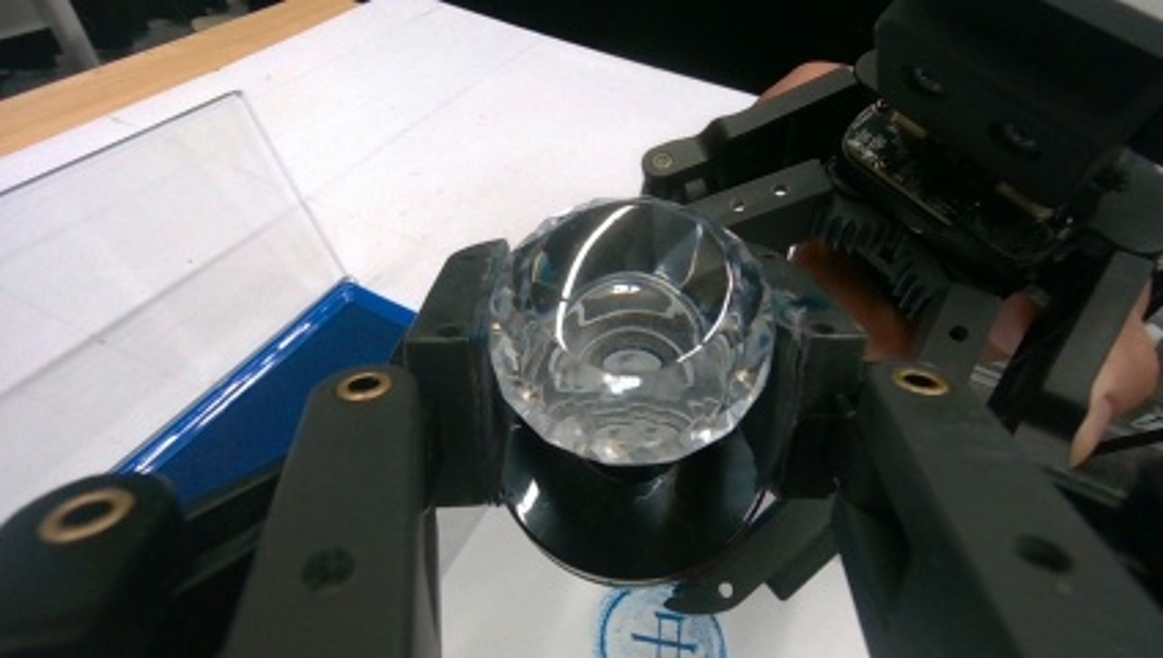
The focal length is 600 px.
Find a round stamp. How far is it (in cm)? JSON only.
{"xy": [643, 629], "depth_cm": 19.0}
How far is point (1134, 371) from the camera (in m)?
0.12
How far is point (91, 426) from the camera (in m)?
0.22
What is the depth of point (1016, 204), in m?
0.12
